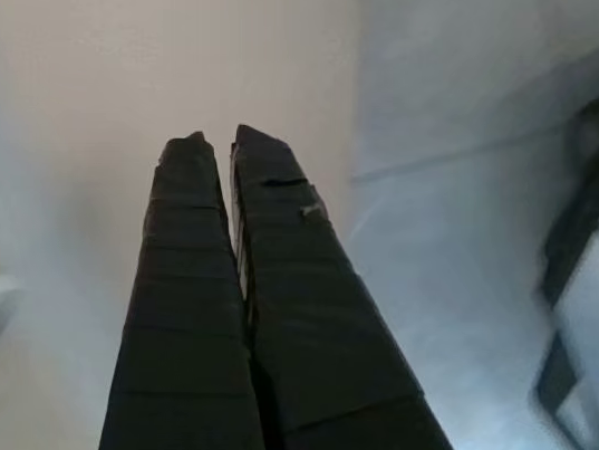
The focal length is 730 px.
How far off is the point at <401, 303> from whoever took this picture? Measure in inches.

40.9

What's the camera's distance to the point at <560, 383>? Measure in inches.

31.1

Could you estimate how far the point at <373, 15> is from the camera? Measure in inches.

34.1

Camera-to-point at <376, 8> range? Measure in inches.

34.0

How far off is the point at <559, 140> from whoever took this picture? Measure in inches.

36.0

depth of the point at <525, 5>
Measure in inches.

33.7

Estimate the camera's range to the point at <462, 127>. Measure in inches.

36.8

